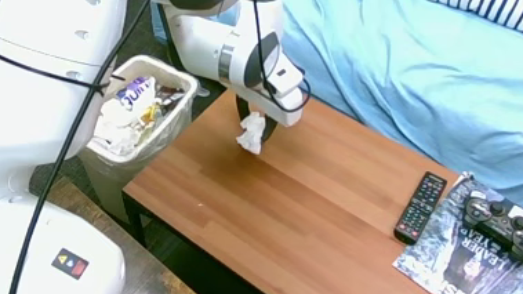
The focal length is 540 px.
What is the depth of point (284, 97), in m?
0.992
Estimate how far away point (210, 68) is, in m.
0.902
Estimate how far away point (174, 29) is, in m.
0.848
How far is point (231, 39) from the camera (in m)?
0.885
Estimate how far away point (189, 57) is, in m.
0.906
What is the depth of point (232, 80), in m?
0.905
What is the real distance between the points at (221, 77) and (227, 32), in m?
0.076
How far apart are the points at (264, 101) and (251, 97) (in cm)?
3.5
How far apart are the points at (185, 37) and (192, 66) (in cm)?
6.1
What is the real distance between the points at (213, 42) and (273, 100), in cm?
20.3
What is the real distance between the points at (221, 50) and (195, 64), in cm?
5.4
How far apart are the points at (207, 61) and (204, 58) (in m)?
0.006
